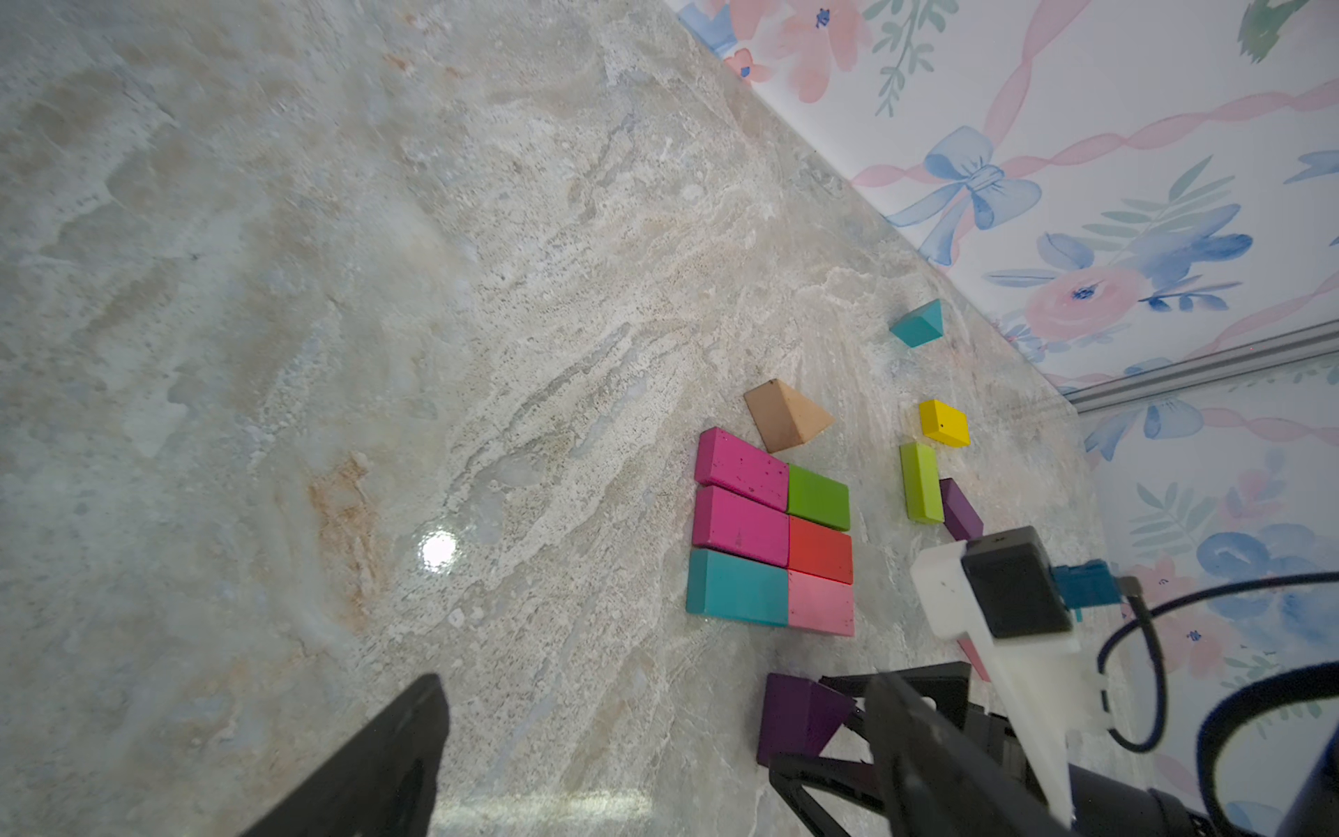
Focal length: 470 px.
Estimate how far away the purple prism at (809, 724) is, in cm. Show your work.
True size ≈ 3.7 cm
Edges: (762, 718), (837, 728)
Size in pixels = sqrt((837 - 762)^2 + (728 - 718)^2) = 76 px
Distance from the camera = focal length * true size / size in pixels = 470 * 3.7 / 76 = 22.9 cm
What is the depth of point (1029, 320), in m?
0.652
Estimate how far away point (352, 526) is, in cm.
16.8
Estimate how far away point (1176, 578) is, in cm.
63.9
